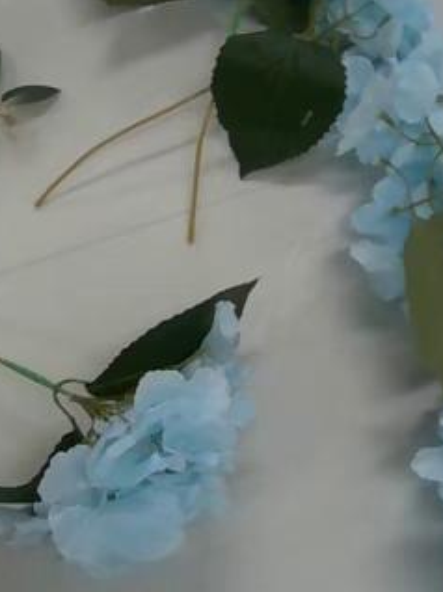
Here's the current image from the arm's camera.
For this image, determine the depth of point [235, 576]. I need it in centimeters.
It's about 40.0 cm away.
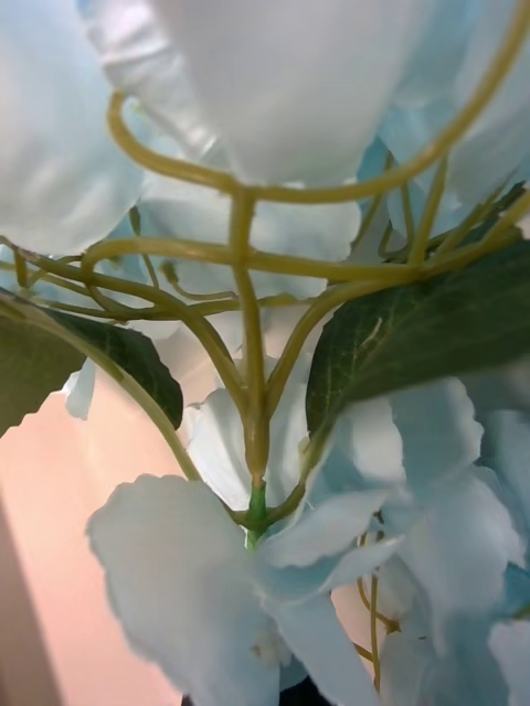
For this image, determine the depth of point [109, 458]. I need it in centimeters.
It's about 16.2 cm away.
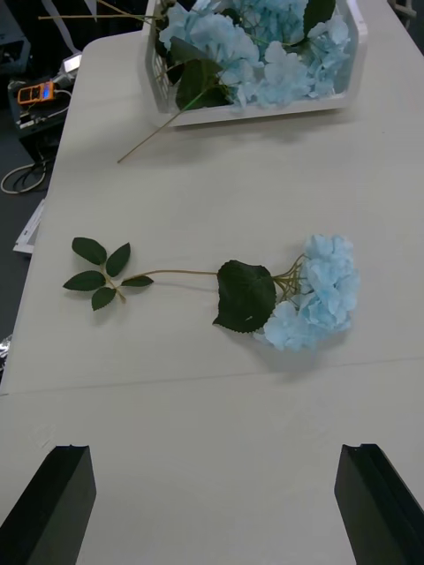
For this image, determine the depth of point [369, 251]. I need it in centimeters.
It's about 47.3 cm away.
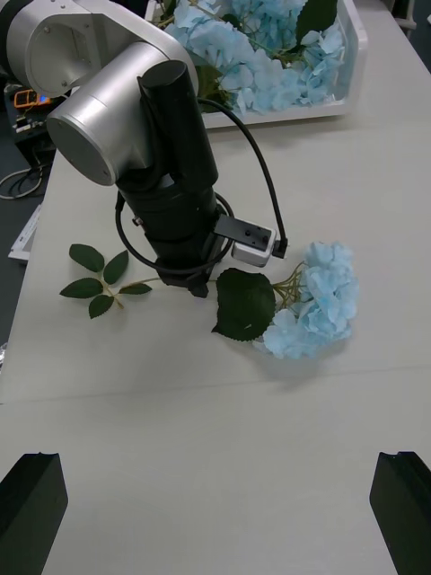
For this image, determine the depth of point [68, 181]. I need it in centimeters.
It's about 63.8 cm away.
